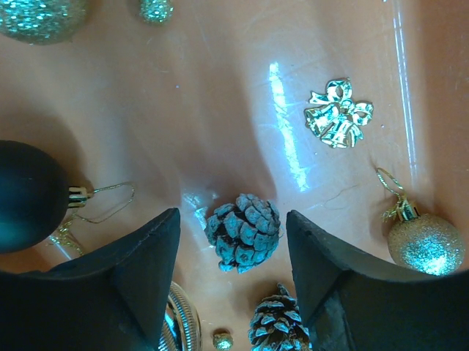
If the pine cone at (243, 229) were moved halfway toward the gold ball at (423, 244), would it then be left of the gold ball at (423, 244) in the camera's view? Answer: yes
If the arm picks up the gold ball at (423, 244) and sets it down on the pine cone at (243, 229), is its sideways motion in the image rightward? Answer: no
